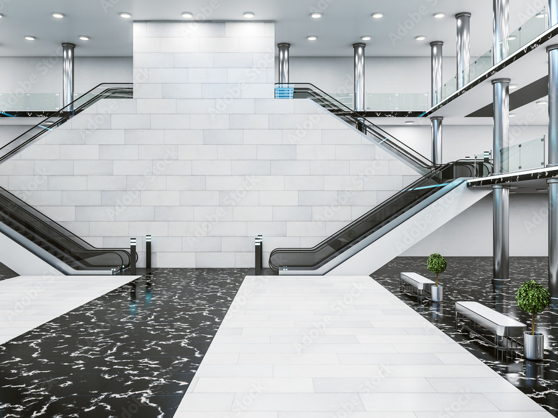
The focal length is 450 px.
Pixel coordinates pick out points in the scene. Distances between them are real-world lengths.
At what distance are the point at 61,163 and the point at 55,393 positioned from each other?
14.7 m

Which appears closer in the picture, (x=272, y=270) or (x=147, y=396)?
(x=147, y=396)

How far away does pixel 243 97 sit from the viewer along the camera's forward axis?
18396 millimetres

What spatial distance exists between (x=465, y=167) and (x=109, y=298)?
12.7 meters

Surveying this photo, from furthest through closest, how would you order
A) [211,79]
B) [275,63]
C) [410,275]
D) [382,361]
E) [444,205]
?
[275,63], [211,79], [444,205], [410,275], [382,361]

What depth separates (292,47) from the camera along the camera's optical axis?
77.0ft

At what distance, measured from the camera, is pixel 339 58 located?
2505 cm

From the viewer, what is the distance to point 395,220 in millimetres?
15377

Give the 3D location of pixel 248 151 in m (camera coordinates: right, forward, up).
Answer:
(-1.23, 18.21, 2.33)

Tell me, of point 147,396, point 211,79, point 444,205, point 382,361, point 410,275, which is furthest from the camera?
point 211,79

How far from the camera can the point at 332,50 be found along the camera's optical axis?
23834 mm

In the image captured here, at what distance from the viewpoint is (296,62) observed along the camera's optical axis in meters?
25.1

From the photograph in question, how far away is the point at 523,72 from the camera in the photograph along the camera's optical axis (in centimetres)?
1525

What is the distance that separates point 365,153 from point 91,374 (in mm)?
14322

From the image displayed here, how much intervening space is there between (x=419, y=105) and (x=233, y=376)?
19394 mm

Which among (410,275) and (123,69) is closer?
(410,275)

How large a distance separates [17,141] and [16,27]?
6357 millimetres

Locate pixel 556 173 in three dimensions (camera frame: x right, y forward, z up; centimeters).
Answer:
(726, 1167, 94)

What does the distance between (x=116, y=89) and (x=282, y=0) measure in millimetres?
7613

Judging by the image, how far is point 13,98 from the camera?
73.4ft

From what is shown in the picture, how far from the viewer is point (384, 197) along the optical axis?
59.6 ft

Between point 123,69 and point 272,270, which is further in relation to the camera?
point 123,69

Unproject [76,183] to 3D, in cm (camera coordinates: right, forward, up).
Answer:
(-819, 1814, 104)
